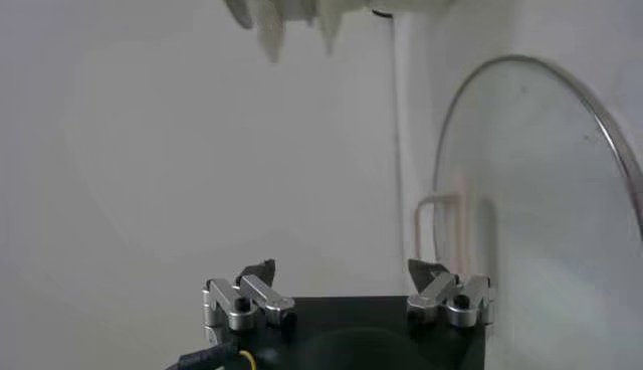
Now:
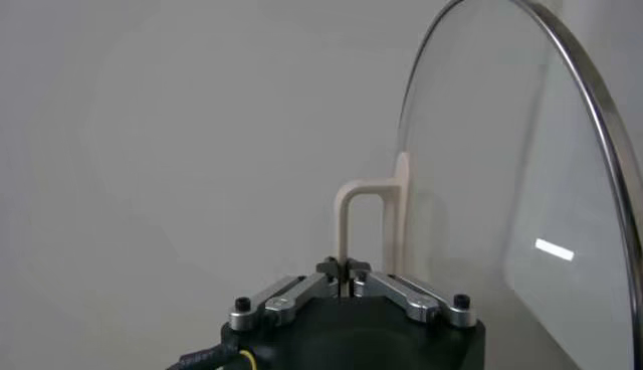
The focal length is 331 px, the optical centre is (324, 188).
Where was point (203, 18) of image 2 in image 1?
[128, 132]
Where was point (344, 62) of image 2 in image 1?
[244, 152]
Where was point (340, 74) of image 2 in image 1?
[242, 162]
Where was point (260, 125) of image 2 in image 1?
[182, 210]
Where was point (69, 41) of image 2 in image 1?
[16, 161]
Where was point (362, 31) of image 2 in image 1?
[255, 127]
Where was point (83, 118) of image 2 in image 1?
[26, 223]
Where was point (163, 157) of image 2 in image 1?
[99, 248]
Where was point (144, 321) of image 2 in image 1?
out of view
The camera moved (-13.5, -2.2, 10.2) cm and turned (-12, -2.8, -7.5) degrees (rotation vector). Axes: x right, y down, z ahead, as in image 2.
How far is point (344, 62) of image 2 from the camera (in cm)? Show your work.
Match in image 1: (244, 152)
Lens distortion: small
Corrected for the turn = (244, 152) rotated by (12, 2.8, 7.5) degrees = (268, 70)
Shift in x = 268 - 344 = -76 px
Pixels from centre = 268 - 324 = -56 px
Depth = (focal length * move right - pixels from centre * move ahead) / shift = (331 * (-13.5) - (-56) * 10.2) / (-76) = (-4468.5 - (-571.2)) / (-76) = -3897.3 / (-76) = 51.3 cm
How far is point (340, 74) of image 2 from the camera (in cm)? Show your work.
Match in image 1: (242, 162)
Lens distortion: small
Corrected for the turn = (242, 162) rotated by (12, 2.8, 7.5) degrees = (265, 81)
Shift in x = 265 - 340 = -75 px
Pixels from centre = 265 - 324 = -59 px
Depth = (focal length * move right - pixels from centre * move ahead) / shift = (331 * (-13.5) - (-59) * 10.2) / (-75) = (-4468.5 - (-601.8)) / (-75) = -3866.7 / (-75) = 51.6 cm
